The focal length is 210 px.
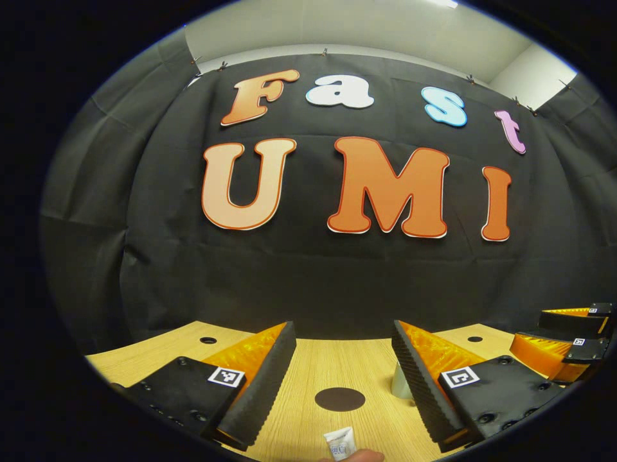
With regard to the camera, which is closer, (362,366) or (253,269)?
(362,366)

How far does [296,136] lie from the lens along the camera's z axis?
0.472 meters

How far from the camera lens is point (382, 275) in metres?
0.464

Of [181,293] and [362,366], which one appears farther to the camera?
[181,293]

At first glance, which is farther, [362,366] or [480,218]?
[480,218]

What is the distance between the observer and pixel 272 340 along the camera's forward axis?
0.108 metres

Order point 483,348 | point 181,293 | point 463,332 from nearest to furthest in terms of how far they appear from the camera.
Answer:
point 483,348
point 463,332
point 181,293

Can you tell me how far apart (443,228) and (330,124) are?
16.86 inches

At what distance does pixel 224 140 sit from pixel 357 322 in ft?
2.217

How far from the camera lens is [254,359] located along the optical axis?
0.083m

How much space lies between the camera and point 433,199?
0.432 m

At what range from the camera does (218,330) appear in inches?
18.92

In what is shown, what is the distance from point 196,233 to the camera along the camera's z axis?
20.20 inches

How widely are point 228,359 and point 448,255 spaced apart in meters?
0.548

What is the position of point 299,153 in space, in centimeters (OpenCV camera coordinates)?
(-2.9, -21.9, 47.3)

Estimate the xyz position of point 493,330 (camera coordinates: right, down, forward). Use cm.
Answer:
(53.6, 35.2, 34.4)

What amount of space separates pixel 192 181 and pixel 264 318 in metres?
0.479

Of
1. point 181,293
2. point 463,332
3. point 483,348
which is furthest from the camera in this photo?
point 181,293

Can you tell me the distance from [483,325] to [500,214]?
426 millimetres

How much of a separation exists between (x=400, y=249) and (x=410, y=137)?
1.116ft

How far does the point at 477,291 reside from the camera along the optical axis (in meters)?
0.429

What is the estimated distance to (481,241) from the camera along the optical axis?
1.390 ft

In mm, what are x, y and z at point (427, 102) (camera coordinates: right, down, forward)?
(338, -455, 422)
